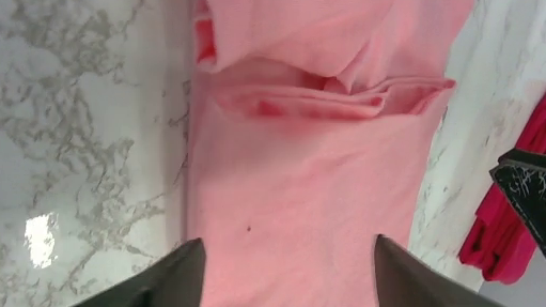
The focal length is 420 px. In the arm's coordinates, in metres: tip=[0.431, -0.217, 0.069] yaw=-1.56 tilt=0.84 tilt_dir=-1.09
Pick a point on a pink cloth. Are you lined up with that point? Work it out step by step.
Pink cloth: at (326, 31)
Spot straight below the gripper: (217, 202)
Error right in the picture ≈ 0.056 m
Error up in the picture ≈ 0.062 m
Picture right, in the arm's axes = (cos(yaw), sin(yaw)) = (cos(-1.56), sin(-1.56)) = (0.011, -1.000)
Picture up, in the arm's axes = (-sin(yaw), cos(yaw)) = (1.000, 0.011)
Move = error right · picture right + error up · picture up = 0.056 · (0.011, -1.000) + 0.062 · (1.000, 0.011) = (0.063, -0.055) m
Target = tip + move = (0.431, -0.217) + (0.063, -0.055) = (0.494, -0.272) m
Distance to move = √(0.063² + (-0.055)²) = 0.084 m
Lined up (within 0.02 m)? 0.084 ≥ 0.02, so no
